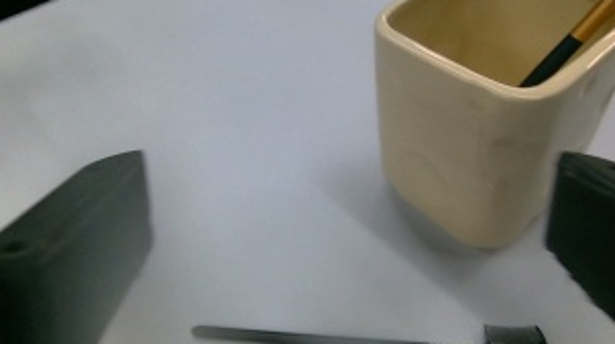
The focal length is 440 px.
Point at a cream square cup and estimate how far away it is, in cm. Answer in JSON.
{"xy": [493, 94], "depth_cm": 14.9}
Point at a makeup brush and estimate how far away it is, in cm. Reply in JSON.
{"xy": [613, 1], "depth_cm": 16.7}
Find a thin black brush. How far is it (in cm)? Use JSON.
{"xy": [371, 342], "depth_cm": 20.3}
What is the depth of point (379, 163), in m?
0.28
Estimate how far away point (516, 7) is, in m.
0.21
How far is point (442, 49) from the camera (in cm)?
23.3
